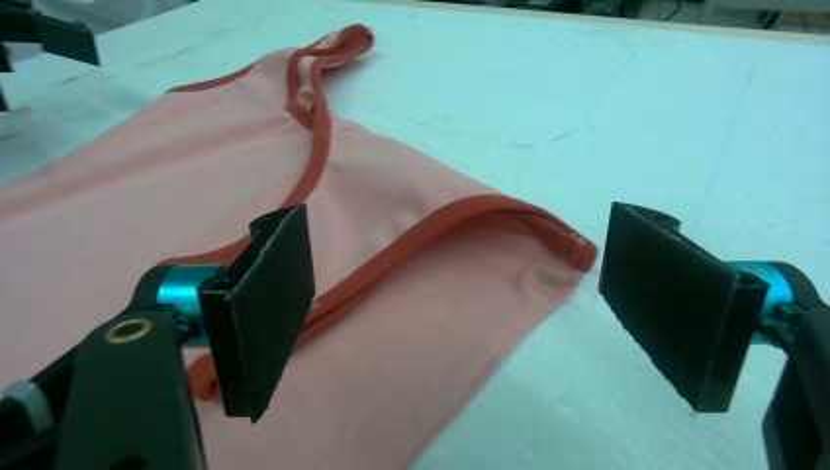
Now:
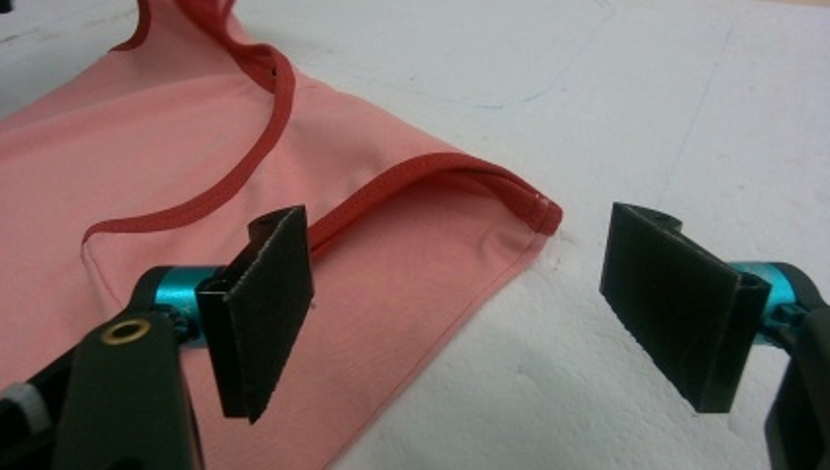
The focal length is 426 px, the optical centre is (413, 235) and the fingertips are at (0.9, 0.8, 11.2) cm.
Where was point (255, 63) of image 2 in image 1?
[294, 102]
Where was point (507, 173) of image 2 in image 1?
[543, 212]
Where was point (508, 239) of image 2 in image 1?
[545, 275]
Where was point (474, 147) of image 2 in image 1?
[508, 186]
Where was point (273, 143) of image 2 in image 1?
[314, 182]
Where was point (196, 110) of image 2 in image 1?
[243, 148]
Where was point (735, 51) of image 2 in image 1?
[757, 91]
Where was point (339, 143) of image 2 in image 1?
[380, 185]
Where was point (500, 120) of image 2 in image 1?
[531, 158]
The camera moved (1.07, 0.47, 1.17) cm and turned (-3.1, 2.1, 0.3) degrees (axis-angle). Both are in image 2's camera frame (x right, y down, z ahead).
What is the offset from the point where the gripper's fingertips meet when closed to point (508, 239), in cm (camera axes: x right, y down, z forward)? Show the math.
Same point in image 1: (545, 275)
Lens distortion: small
With the camera's turn undone = (545, 275) rotated by (3.1, -2.1, -0.3) degrees = (528, 251)
Shift in x = 528 - 508 = 20 px
Pixels from centre = 528 - 413 = 115 px
Depth = (focal length × move right - pixels from centre × move ahead) / shift = (426 × 1.07 - 115 × 1.17) / 20 = (455.82 - 134.55) / 20 = 321.27 / 20 = 16.1 cm
Right of the camera = (x - centre x) × depth / focal length = (508 - 413) × 16.1 / 426 = 3.6 cm
Down from the camera = (y - centre y) × depth / focal length = (239 - 235) × 16.1 / 426 = 0.2 cm
Offset = (right, down, depth) - fingertips = (3.6, 0.2, 16.1) - (0.9, 0.8, 11.2) = (2.7, -0.6, 4.9) cm
Between the fingers? no
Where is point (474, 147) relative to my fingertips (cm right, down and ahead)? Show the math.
Same point in image 1: (508, 186)
Lens distortion: small
With the camera's turn undone = (508, 186) rotated by (3.1, -2.1, -0.3) degrees = (492, 162)
Shift in x = 492 - 474 = 18 px
Pixels from centre = 492 - 413 = 79 px
Depth = (focal length × move right - pixels from centre × move ahead) / shift = (426 × 1.07 - 79 × 1.17) / 18 = (455.82 - 92.43) / 18 = 363.39 / 18 = 20.2 cm
Right of the camera = (x - centre x) × depth / focal length = (474 - 413) × 20.2 / 426 = 2.9 cm
Down from the camera = (y - centre y) × depth / focal length = (147 - 235) × 20.2 / 426 = -4.2 cm
Offset = (right, down, depth) - fingertips = (2.9, -4.2, 20.2) - (0.9, 0.8, 11.2) = (2.0, -5.0, 9.0) cm
Between the fingers? no
